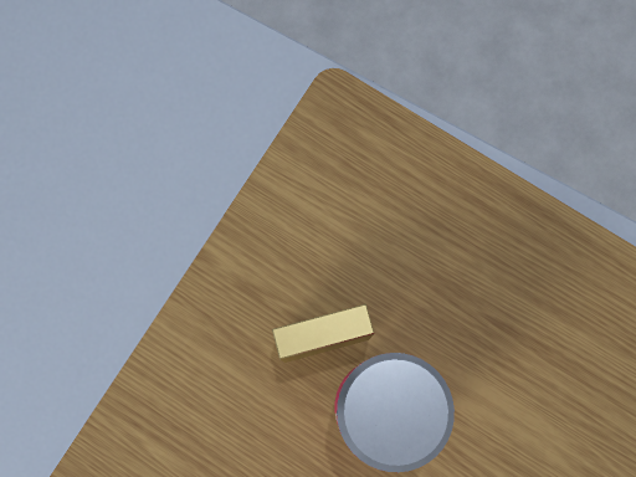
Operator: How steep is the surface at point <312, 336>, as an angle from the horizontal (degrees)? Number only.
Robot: 0
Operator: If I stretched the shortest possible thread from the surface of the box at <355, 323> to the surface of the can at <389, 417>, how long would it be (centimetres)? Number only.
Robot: 1.4
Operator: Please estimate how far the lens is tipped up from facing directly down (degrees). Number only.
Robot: 9
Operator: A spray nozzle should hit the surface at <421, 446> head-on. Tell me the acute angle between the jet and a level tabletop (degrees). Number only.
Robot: 90
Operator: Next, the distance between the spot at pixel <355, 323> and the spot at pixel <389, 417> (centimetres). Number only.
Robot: 7.3
